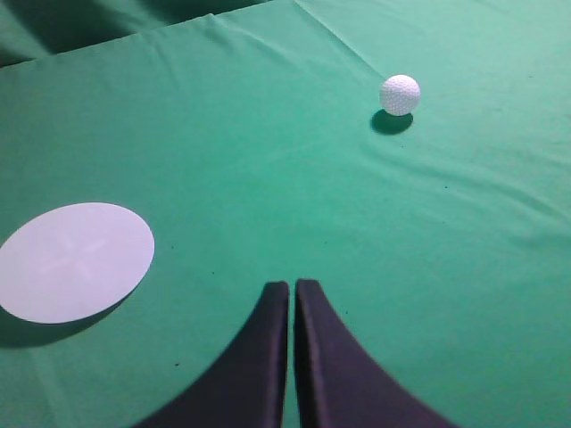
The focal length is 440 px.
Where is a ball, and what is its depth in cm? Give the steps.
Pixel: (399, 89)
Opposite edges: (380, 95), (420, 95)
Size in the image = 420 - 380 = 40 px
Real size ~ 3.9 cm
Depth = focal length * real size / size in the image = 440 * 3.9 / 40 = 42.9 cm
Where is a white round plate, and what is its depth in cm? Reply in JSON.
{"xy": [72, 262], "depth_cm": 34.8}
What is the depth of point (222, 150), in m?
0.445
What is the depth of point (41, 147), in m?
0.472
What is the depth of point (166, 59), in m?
0.594
